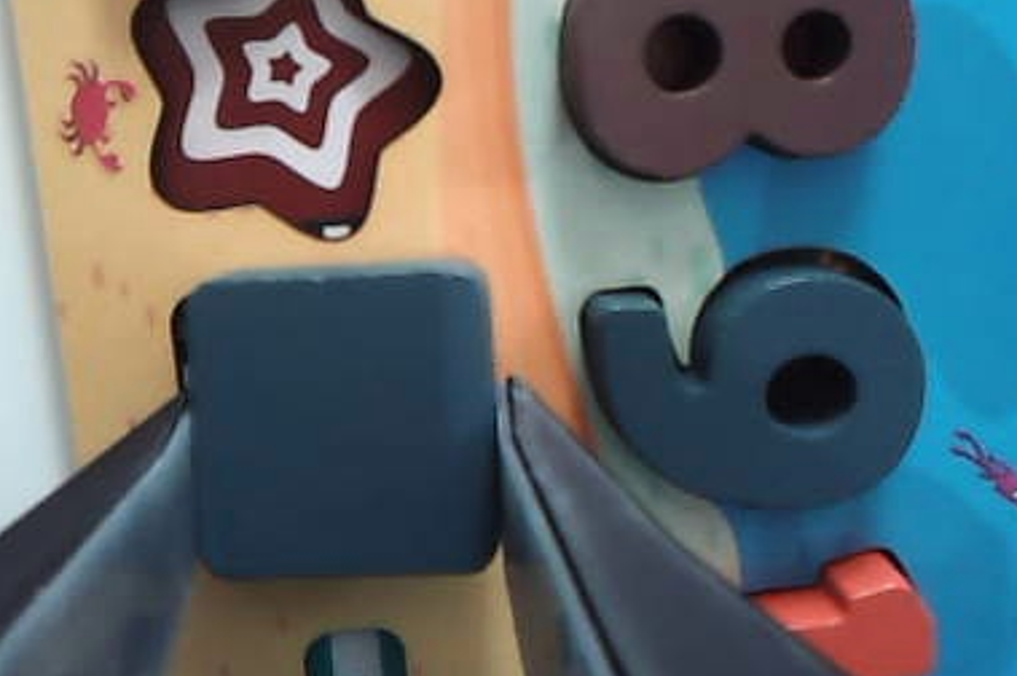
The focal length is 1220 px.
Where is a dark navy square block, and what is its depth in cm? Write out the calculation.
Pixel: (336, 384)
Endpoints: (190, 429), (496, 416)
Size in pixels = √((496 - 190)² + (429 - 416)²) = 306 px
Physical size ≈ 3.1 cm
Distance = focal length · physical size / size in pixels = 1220 · 3.1 / 306 = 12.4 cm
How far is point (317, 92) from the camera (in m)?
0.138
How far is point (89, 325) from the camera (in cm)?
13.6
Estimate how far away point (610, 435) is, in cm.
14.1
